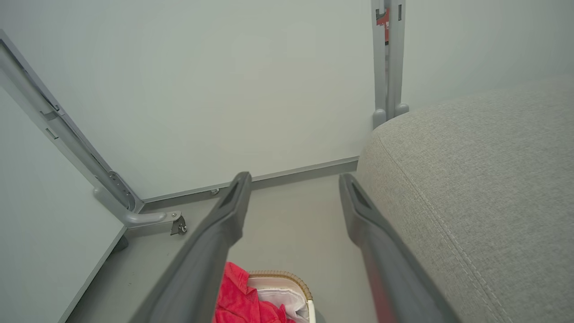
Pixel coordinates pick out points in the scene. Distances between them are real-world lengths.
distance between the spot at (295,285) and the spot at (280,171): 481 mm
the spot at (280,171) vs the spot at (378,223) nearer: the spot at (378,223)
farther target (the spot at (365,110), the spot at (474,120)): the spot at (365,110)
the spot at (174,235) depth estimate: 860 mm
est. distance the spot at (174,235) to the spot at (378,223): 944 mm
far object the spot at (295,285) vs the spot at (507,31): the spot at (507,31)
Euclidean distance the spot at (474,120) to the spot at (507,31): 500 mm
